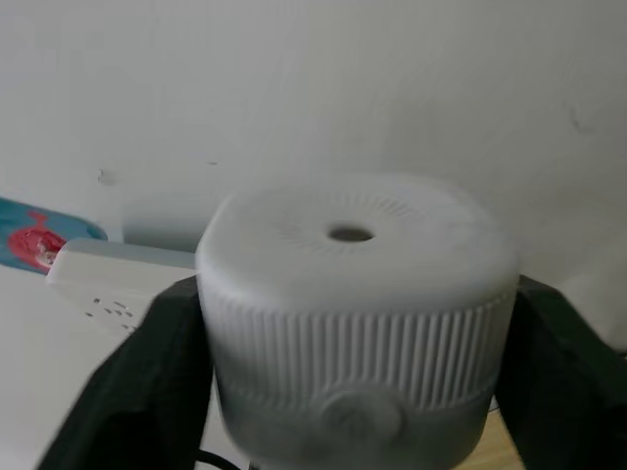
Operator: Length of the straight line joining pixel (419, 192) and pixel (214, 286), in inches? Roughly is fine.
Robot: 2 in
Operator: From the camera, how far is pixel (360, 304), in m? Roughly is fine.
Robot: 0.06 m
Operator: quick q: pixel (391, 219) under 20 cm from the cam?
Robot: yes
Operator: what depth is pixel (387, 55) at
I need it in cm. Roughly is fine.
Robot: 14 cm
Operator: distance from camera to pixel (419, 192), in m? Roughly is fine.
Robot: 0.09 m
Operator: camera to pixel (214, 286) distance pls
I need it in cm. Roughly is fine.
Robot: 7 cm
